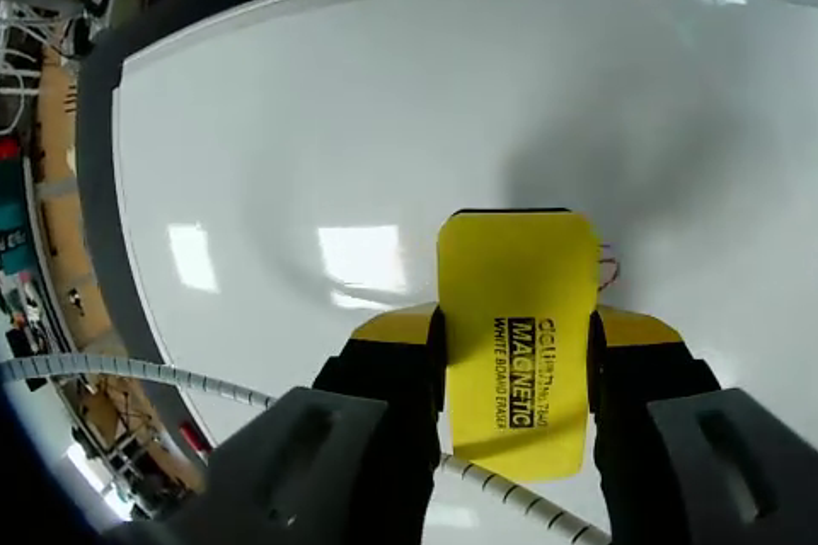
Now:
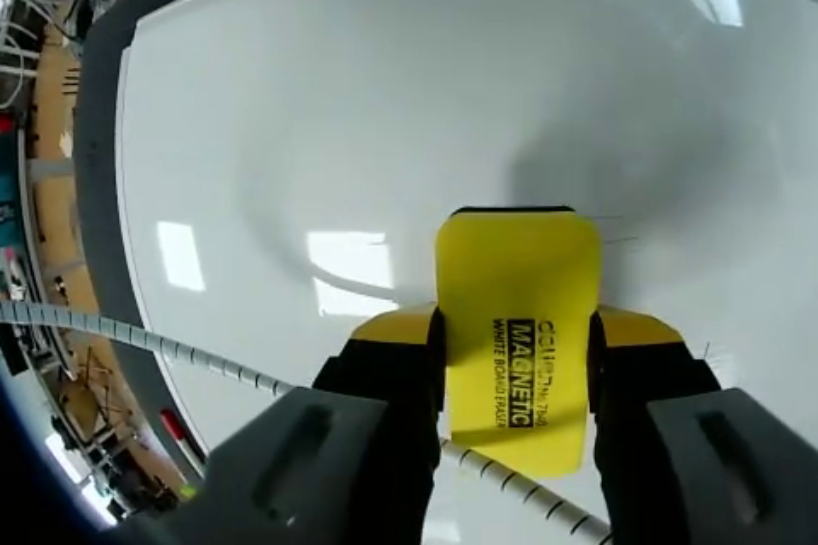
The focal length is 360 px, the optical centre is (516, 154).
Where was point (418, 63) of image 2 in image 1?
[403, 102]
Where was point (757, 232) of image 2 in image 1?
[751, 251]
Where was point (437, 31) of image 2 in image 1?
[420, 67]
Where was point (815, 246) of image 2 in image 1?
[811, 259]
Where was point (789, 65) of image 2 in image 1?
[789, 79]
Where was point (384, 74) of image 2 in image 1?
[370, 113]
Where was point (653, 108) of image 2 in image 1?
[645, 136]
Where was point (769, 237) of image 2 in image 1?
[764, 255]
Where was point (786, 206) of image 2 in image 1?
[782, 224]
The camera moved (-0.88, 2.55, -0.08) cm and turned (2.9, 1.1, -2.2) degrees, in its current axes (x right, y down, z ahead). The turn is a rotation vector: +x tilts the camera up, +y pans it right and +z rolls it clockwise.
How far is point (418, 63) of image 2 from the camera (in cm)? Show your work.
Same point in image 1: (403, 102)
Lens distortion: small
Without the rotation = (403, 102) rotated by (-2.9, -1.1, 2.2) degrees = (398, 116)
Disparity in y = 116 − 63 = 53 px
Pixels from centre = 116 − 154 = -38 px
Depth = (focal length × move down − pixels from centre × move ahead) ÷ disparity = (360 × 2.55 − (-38) × (-0.08)) ÷ 53 = (918 − 3.04) ÷ 53 = 914.96 ÷ 53 = 17.3 cm
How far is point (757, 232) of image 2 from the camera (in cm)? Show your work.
Same point in image 1: (751, 251)
Lens distortion: too large to triangulate
Depth by eye ≈ 17.4 cm
